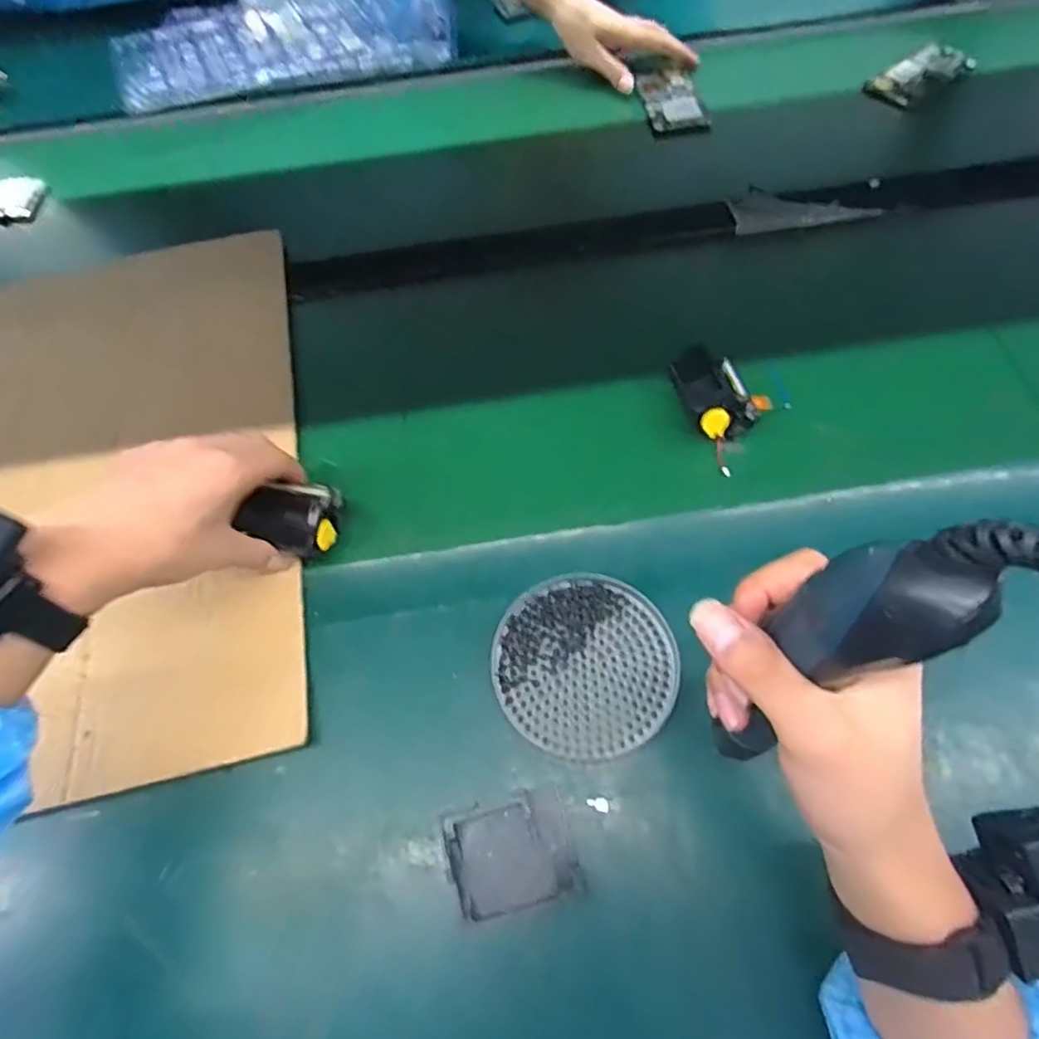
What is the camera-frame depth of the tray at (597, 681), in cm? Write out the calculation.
Edges: (490, 669), (680, 669)
Actual size across the view ≈ 12.3 cm
Apparent size = 680 - 490 = 190 px
Focal length ≈ 630 px
Distance from the camera = focal length × actual size / apparent size = 630 × 12.3 / 190 = 40.8 cm
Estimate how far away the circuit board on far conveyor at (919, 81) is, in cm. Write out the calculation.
Edges: (862, 91), (976, 62)
Actual size across the view ≈ 13.6 cm
Apparent size = √((976 - 862)² + (91 - 62)²) = 118 px
Distance from the camera = focal length × actual size / apparent size = 630 × 13.6 / 118 = 72.6 cm
